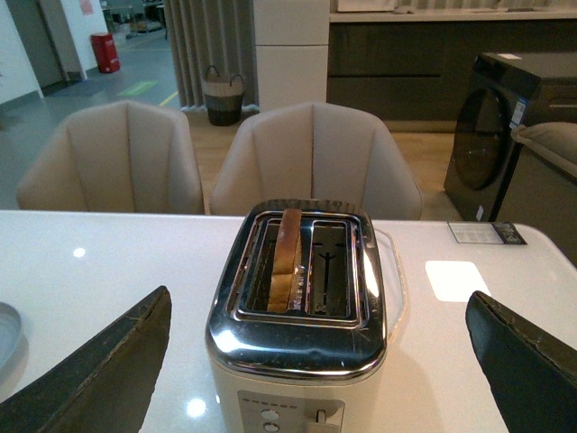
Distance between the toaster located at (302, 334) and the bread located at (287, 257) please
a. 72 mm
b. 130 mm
a.
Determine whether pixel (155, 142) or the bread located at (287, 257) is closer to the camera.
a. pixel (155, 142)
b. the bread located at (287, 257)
b.
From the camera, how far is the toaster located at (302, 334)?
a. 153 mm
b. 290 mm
b.
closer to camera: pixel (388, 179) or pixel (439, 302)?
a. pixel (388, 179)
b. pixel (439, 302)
b.
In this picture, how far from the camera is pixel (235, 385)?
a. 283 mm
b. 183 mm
a.
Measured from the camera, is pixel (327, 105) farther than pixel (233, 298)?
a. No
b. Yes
b.
